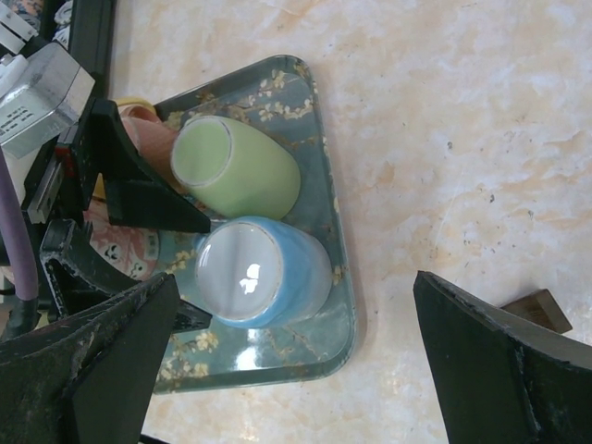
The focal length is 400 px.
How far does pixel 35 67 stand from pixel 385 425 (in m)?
0.33

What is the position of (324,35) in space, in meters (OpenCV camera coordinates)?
(0.029, -0.188, 0.402)

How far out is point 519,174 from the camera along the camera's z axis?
1.014ft

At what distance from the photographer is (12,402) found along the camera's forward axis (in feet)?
0.21

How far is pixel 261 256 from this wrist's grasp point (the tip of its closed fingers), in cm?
13.5

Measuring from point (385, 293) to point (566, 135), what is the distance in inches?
7.36

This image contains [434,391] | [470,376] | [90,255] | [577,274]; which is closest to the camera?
[470,376]

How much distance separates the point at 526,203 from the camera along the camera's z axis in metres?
0.30

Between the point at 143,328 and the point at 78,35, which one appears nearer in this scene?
the point at 143,328

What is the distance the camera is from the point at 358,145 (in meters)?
0.37

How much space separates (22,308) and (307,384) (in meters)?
0.23

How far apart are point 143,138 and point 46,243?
0.17 metres

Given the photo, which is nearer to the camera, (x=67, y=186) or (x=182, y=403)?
(x=67, y=186)

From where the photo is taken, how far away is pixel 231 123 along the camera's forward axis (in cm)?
30.5

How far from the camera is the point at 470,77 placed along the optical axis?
33.7cm

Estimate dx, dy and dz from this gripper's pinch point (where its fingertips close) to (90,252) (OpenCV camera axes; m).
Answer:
(-0.104, -0.006, 0.055)

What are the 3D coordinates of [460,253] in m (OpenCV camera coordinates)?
(0.132, 0.026, 0.317)

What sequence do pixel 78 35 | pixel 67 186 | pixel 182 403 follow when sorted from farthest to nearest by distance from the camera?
1. pixel 78 35
2. pixel 182 403
3. pixel 67 186

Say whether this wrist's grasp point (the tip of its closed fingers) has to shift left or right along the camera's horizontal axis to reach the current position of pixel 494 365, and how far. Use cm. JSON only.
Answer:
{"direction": "right", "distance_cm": 4.5}

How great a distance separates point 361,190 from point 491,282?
0.13m

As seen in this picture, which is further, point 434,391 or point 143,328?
point 434,391

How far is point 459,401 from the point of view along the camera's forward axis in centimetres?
10.7

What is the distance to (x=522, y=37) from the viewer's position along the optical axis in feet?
1.07

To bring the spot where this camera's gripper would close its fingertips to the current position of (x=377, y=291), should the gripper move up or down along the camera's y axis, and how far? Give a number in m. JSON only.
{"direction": "down", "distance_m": 0.038}

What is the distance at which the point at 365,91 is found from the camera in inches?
14.73

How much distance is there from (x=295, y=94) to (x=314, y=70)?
0.03 m

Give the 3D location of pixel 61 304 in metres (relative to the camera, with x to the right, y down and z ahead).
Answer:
(-0.118, 0.042, 0.203)
